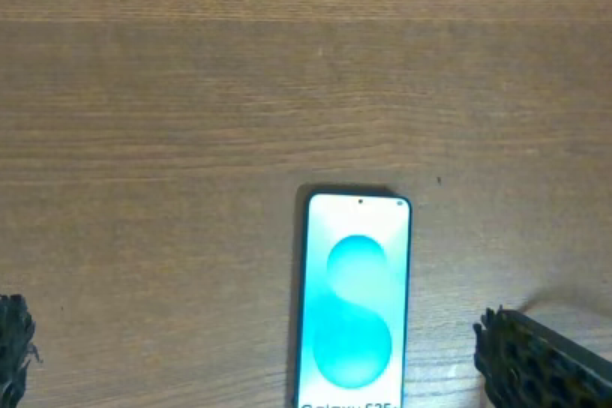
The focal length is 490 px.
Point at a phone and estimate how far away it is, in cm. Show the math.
Location: (351, 339)
Opposite edges: (301, 309), (406, 314)
Apparent size = √((406 − 301)² + (314 − 309)²) = 105 px
Actual size ≈ 7.4 cm
Depth = focal length × actual size / apparent size = 490 × 7.4 / 105 = 34.5 cm
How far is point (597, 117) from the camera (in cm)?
38.9
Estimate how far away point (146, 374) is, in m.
0.309
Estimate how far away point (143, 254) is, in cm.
31.4
